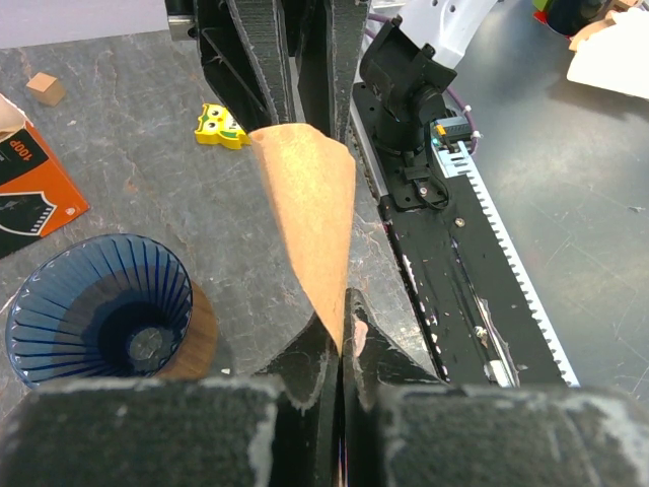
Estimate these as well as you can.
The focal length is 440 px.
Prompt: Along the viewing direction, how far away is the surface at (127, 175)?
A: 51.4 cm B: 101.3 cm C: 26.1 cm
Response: A

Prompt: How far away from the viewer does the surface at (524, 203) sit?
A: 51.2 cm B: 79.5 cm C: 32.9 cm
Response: A

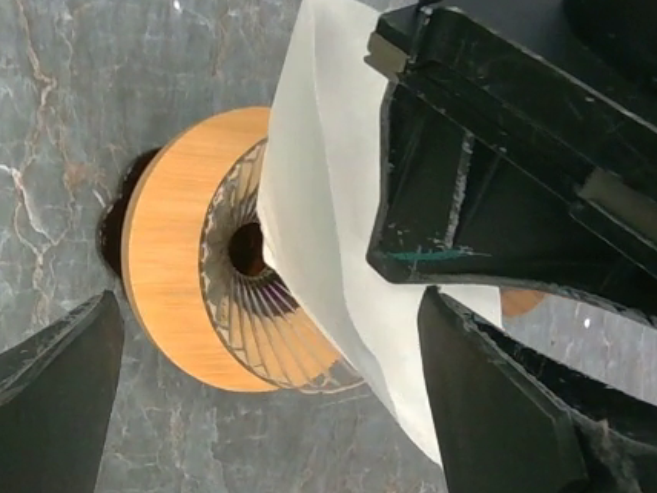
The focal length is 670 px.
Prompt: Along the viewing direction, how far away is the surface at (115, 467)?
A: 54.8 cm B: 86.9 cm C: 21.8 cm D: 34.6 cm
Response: D

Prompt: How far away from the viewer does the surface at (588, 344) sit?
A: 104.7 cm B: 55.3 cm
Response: B

